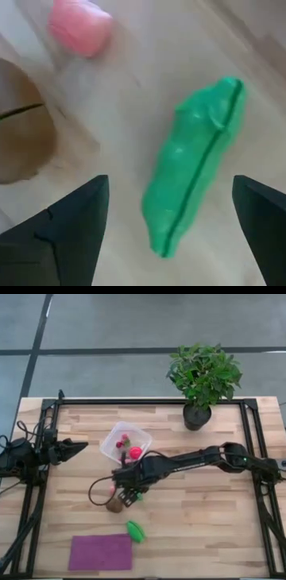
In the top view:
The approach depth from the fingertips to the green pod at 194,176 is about 1.6 cm.
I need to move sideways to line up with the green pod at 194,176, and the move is 0.9 cm to the right.
